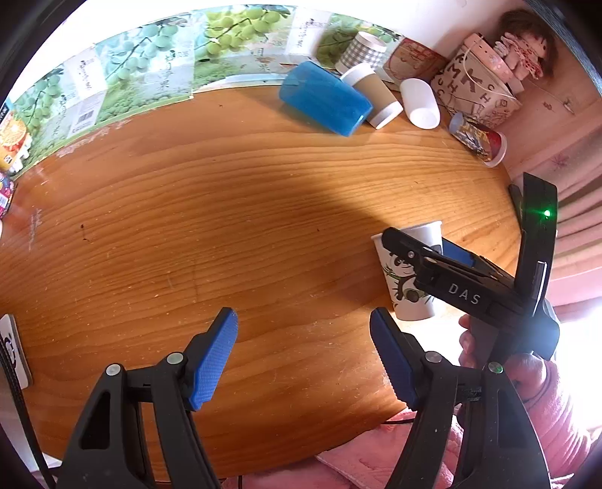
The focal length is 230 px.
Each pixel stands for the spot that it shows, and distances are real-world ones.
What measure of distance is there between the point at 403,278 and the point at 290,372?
12.9 cm

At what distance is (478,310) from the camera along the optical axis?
0.11 metres

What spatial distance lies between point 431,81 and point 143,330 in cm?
70.8

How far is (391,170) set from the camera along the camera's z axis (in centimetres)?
27.3

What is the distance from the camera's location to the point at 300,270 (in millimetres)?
211

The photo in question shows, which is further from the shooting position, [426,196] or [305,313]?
[426,196]

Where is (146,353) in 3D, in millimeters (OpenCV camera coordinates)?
(-138, 91, 157)

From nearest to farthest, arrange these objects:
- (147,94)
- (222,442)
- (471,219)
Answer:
1. (222,442)
2. (147,94)
3. (471,219)

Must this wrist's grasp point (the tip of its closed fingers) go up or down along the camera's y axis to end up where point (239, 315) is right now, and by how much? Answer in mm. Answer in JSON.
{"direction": "down", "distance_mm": 20}

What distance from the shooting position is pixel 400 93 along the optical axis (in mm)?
340

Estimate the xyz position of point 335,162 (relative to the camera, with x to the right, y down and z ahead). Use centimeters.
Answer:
(3.9, -10.2, 25.2)

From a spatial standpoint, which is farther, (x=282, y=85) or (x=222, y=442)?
(x=282, y=85)

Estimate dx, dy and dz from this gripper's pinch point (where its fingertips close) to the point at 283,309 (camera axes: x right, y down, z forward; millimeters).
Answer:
(-16, 16, 69)

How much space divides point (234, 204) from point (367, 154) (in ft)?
0.58

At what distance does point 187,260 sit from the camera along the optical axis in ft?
0.61

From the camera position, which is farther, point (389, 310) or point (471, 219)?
point (471, 219)

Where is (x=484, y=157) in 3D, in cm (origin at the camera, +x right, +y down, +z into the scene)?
(37.4, -19.3, 33.4)

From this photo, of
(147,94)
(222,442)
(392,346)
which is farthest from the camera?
(147,94)

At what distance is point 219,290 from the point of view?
18.9 centimetres

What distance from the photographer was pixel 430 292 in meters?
0.13

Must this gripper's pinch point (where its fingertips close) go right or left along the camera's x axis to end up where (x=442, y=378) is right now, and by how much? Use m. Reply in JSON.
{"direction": "right", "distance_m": 0.046}

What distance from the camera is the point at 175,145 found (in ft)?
0.69

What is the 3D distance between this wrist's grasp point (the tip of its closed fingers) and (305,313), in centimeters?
7.6

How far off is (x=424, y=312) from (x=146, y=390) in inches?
8.09

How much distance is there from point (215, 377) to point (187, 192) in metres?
0.18

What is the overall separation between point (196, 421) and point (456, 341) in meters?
0.32

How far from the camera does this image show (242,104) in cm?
24.3
